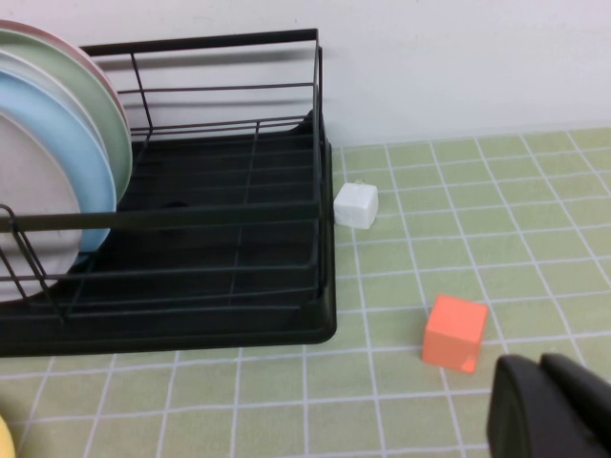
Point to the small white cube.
(356,204)
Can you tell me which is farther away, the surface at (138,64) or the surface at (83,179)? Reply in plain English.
Between the surface at (83,179) and the surface at (138,64), the one that lies farther from the camera is the surface at (138,64).
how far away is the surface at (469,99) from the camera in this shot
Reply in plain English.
The surface at (469,99) has a depth from the camera of 69.7 cm.
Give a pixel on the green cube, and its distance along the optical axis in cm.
This image doesn't seem to have a green cube in it.
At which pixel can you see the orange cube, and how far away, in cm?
(454,331), 41.1 cm
